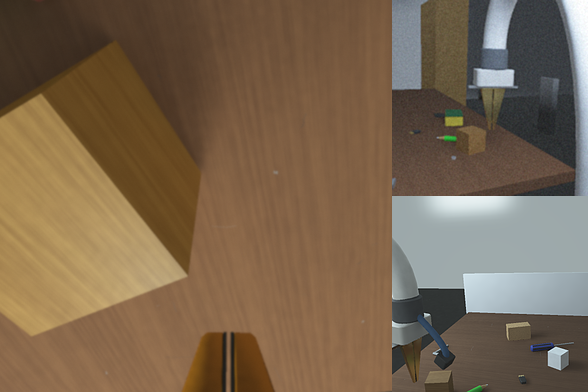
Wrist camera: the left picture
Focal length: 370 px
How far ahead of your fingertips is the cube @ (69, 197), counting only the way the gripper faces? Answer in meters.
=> 0.006 m
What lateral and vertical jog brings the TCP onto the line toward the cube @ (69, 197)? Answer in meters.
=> 0.037 m left and 0.041 m up
